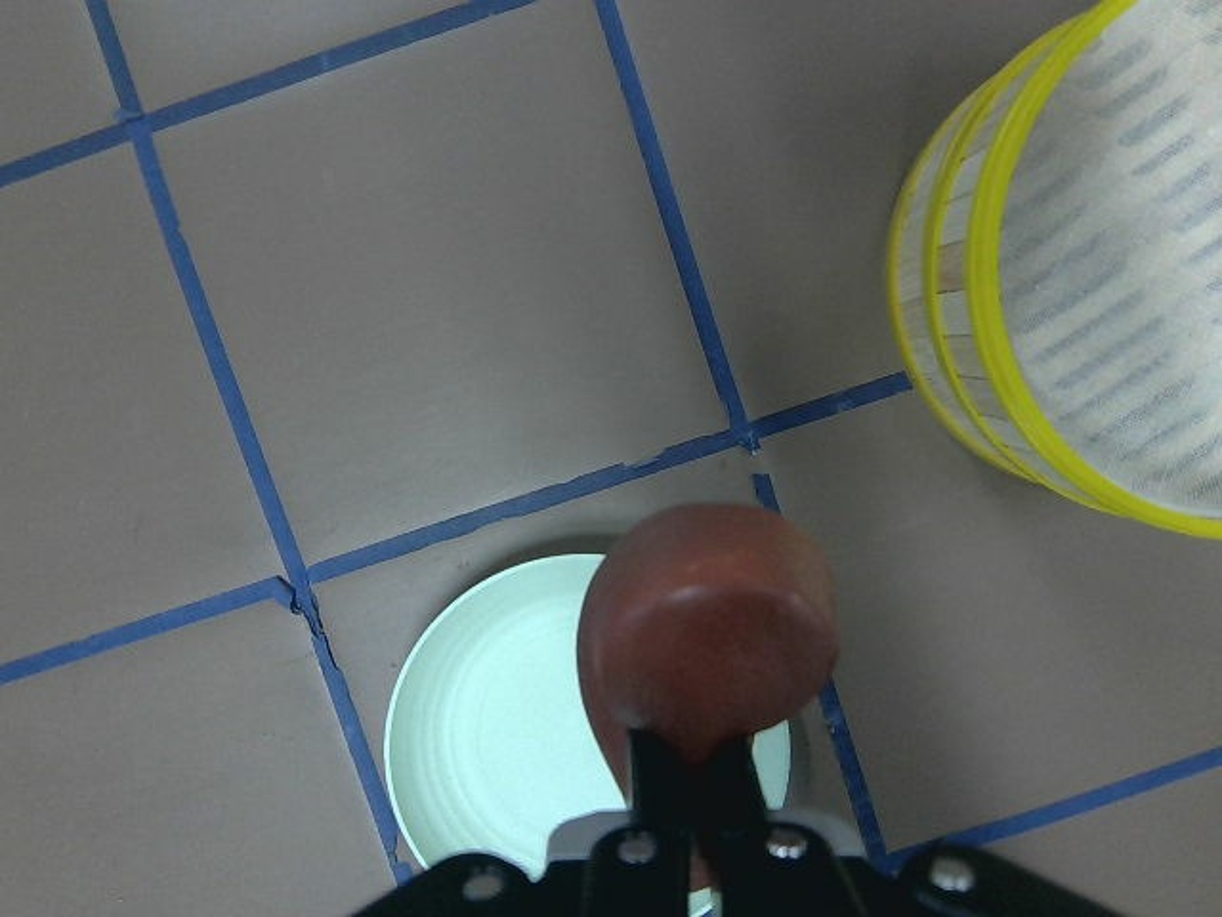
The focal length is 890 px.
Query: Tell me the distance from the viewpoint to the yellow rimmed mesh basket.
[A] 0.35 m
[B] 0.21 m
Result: [A] 0.35 m
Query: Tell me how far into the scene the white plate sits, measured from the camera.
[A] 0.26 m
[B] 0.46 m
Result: [B] 0.46 m
